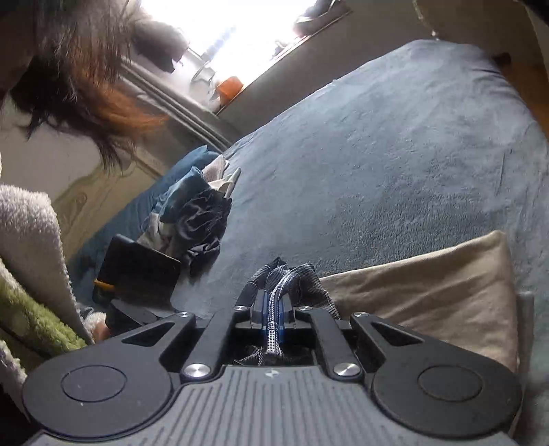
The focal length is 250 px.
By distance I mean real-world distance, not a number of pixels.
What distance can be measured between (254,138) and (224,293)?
0.785 m

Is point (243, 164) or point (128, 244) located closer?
point (128, 244)

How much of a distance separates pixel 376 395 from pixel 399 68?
30.29 inches

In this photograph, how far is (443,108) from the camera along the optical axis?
35.7 centimetres

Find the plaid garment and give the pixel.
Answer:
(288, 278)

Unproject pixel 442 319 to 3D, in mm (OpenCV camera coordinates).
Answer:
(130, 66, 155)

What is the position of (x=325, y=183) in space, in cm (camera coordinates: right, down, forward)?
(10.5, -10.0, 49.7)

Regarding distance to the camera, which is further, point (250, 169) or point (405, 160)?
point (250, 169)

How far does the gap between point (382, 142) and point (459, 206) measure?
224 mm

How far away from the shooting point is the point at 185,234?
0.802m

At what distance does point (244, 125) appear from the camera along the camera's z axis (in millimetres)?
2005

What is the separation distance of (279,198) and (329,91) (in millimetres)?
487

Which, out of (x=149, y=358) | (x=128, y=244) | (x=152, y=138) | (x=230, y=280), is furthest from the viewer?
(x=152, y=138)

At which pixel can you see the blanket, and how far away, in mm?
(377,154), 424 mm

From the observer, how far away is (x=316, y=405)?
0.044 metres

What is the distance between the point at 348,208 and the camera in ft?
1.336

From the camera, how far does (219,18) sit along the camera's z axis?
5.500ft

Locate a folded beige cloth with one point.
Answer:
(428,292)

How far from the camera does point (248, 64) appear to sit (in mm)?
1991

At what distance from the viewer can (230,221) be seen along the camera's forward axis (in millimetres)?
754
